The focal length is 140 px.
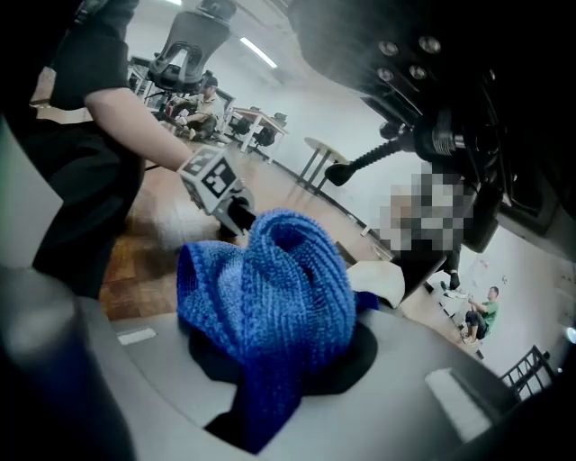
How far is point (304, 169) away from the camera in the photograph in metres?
2.633

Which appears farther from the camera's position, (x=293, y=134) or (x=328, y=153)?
(x=293, y=134)

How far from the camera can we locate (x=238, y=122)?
2937mm

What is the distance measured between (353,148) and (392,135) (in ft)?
8.681

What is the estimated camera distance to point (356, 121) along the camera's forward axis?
2.147m

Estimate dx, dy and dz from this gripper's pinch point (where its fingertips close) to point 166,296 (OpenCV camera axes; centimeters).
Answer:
(-17.1, 5.1, 4.8)

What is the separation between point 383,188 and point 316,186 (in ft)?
4.195

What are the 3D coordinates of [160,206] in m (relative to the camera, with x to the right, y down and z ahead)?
(-0.322, -0.054, 0.279)

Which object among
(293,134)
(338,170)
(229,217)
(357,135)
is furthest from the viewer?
(293,134)

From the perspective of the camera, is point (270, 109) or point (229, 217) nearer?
point (229, 217)

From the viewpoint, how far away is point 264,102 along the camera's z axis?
9.866ft

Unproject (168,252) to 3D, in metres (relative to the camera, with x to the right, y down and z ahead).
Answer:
(-0.220, 0.048, 0.211)

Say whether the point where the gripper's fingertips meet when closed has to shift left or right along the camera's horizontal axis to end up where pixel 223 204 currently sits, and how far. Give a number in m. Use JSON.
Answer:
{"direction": "left", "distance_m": 0.114}

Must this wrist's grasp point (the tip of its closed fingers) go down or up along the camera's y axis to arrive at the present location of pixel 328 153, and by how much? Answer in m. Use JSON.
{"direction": "up", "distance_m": 1.298}

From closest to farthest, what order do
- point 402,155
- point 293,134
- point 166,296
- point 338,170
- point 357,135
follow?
point 166,296
point 338,170
point 402,155
point 357,135
point 293,134

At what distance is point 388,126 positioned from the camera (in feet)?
0.760

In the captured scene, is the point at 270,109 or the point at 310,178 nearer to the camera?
the point at 310,178

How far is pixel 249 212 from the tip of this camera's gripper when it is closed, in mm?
194

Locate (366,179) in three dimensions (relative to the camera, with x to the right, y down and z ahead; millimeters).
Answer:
(1513, -888, 2233)

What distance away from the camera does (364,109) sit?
2034mm

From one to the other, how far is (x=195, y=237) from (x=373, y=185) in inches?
108.61

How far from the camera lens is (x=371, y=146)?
6.907 feet

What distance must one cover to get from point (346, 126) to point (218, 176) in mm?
3163

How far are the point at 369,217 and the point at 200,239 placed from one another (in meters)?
2.682

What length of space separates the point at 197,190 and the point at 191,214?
0.201m

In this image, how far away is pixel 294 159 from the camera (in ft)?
9.251

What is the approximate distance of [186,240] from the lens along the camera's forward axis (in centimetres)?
25.7
